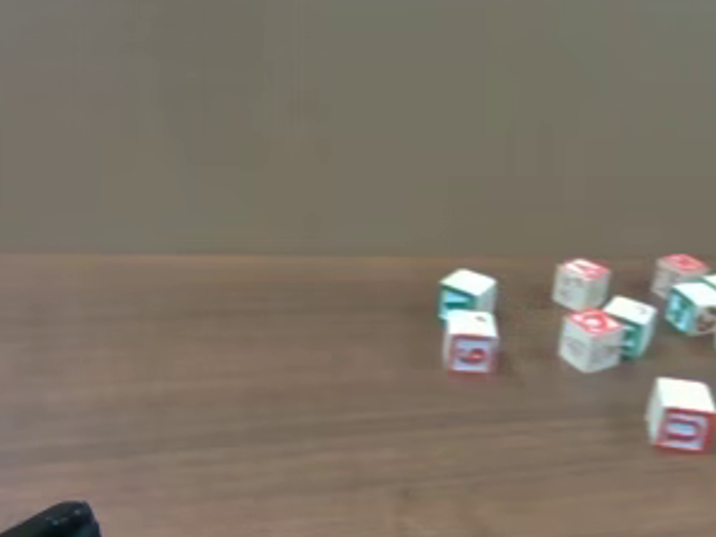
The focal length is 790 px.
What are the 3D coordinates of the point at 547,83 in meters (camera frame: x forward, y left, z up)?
(0.604, -0.150, 0.146)

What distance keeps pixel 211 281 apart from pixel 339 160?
13.2 centimetres

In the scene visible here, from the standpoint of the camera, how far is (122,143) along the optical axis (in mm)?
601

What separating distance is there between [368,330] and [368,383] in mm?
66

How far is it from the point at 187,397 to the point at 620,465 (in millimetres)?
247

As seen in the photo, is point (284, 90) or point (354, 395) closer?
point (354, 395)

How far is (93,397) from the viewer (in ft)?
1.52

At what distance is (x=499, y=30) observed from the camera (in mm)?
584

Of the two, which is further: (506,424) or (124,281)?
(124,281)

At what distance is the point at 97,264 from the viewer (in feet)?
2.03

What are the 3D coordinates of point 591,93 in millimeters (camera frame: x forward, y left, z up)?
(611, -187, 141)

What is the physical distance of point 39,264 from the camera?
614 millimetres

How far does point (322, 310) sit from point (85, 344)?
0.498 ft

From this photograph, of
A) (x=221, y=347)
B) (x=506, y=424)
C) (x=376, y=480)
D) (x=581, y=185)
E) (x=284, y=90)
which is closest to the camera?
(x=376, y=480)

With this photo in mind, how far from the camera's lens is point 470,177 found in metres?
0.63

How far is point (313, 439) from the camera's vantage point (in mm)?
435

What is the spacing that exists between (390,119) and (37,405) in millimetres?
311

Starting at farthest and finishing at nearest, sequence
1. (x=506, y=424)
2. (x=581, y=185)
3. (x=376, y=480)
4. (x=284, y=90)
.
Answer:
1. (x=581, y=185)
2. (x=284, y=90)
3. (x=506, y=424)
4. (x=376, y=480)

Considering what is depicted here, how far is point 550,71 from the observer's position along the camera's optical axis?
601mm

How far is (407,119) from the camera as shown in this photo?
60.9 cm

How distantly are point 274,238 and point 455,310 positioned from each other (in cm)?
18.9

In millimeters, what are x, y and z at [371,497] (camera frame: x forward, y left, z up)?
(393, -8, -113)
